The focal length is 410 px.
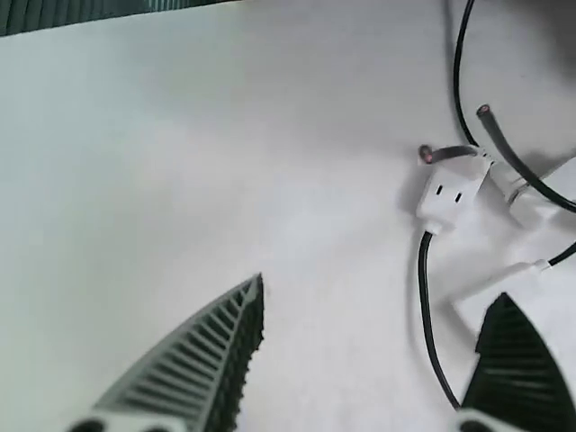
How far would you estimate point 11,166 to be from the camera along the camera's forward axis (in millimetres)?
355

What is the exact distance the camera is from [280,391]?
268mm

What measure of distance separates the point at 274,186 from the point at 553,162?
185mm

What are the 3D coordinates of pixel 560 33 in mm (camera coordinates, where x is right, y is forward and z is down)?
(190, 282, -128)

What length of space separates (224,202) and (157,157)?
70 millimetres

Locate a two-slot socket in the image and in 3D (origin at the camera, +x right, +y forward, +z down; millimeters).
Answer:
(447, 192), at (98, 249, -16)

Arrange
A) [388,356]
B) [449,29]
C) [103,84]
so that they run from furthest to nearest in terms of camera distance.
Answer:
[103,84], [449,29], [388,356]

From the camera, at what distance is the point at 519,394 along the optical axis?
0.276 feet

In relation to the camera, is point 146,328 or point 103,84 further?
point 103,84

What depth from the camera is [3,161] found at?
35.8 centimetres

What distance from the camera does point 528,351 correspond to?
0.093 m

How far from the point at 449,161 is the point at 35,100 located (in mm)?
354

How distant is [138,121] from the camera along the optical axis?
33.6cm

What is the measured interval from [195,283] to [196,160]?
0.309 ft

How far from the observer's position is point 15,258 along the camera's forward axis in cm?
33.3

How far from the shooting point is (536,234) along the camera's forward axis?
0.843ft

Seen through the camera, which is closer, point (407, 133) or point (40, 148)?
point (407, 133)

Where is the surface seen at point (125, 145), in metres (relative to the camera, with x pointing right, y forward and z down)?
(-0.133, 0.334, -0.059)
